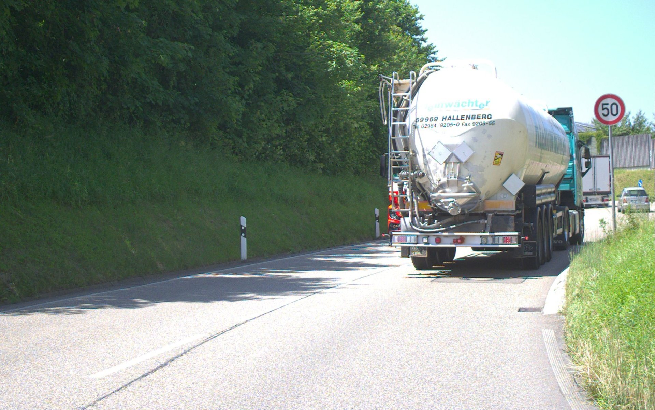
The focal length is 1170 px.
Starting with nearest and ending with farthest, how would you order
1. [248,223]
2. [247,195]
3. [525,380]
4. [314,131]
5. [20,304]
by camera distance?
[525,380] < [20,304] < [248,223] < [247,195] < [314,131]

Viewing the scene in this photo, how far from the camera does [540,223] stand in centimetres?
2196

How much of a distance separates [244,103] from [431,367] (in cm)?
2454

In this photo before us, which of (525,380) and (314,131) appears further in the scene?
(314,131)

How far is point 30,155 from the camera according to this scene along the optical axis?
2326cm

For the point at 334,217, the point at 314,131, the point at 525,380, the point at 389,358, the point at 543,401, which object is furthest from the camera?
the point at 314,131

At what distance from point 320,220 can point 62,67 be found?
39.8 feet

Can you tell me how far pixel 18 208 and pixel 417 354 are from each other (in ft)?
37.1

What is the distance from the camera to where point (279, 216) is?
110ft

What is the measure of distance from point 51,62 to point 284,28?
13.8 m

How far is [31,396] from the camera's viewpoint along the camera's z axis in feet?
29.1

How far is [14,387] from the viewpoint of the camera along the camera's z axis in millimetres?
9248

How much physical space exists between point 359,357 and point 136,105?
2084 cm

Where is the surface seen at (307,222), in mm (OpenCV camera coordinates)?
(-530, 640, 35536)

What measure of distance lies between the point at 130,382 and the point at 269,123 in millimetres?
28998

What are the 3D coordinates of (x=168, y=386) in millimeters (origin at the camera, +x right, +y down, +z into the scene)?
(-1249, 1467, 9314)

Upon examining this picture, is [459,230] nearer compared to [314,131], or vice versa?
[459,230]

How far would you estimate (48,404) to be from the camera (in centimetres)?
847

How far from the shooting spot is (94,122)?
1153 inches

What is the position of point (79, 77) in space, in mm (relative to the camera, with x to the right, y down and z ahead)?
(-6220, -3110, 29584)

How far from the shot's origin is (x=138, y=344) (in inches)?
468

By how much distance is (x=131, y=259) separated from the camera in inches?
890

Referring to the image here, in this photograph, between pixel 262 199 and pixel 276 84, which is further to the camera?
pixel 276 84
